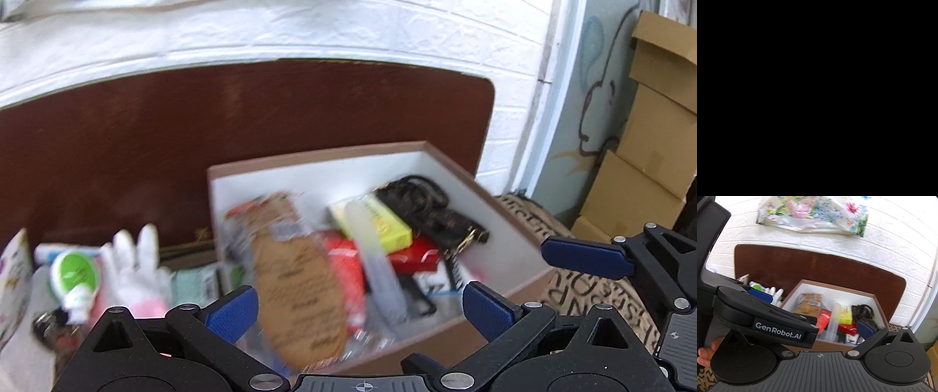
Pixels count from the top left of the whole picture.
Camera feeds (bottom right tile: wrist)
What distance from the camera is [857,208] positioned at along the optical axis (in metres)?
0.30

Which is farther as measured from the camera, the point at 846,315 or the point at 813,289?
the point at 813,289

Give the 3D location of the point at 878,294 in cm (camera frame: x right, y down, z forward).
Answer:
(24.1, 0.4, 42.4)

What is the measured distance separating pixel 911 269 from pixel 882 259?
17.5cm

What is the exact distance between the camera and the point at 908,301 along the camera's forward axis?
1.522 ft

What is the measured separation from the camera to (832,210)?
302 millimetres

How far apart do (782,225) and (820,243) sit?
17.9 centimetres

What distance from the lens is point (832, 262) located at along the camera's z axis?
0.41 meters

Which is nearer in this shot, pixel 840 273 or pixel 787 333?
pixel 787 333

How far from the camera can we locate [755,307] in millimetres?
64

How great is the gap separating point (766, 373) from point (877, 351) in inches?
2.43

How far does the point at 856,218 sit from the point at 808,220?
0.17 m

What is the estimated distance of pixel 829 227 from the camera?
1.176 ft

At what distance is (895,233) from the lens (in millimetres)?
349

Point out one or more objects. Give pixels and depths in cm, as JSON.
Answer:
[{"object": "floral bag", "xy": [814, 214], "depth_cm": 32.8}]

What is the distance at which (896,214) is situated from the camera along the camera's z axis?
309 millimetres

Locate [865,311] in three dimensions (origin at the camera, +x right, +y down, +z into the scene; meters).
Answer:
(0.159, 0.063, 0.377)

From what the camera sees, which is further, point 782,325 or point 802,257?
point 802,257
